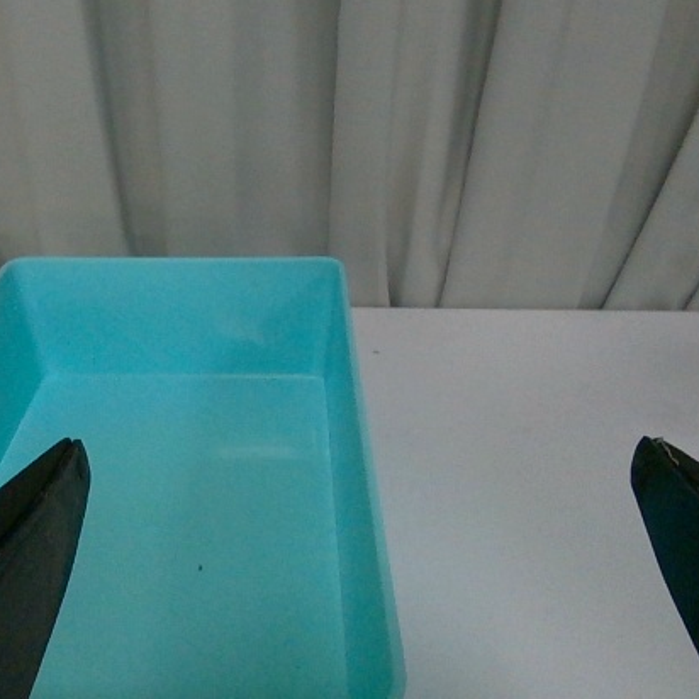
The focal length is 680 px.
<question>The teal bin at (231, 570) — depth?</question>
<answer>~37.6 centimeters.</answer>
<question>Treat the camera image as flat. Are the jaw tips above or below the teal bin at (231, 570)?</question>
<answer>Above.</answer>
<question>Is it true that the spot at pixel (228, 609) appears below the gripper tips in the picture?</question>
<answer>Yes.</answer>
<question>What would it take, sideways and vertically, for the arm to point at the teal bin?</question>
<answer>Left: 4.1 centimeters and down: 24.8 centimeters.</answer>
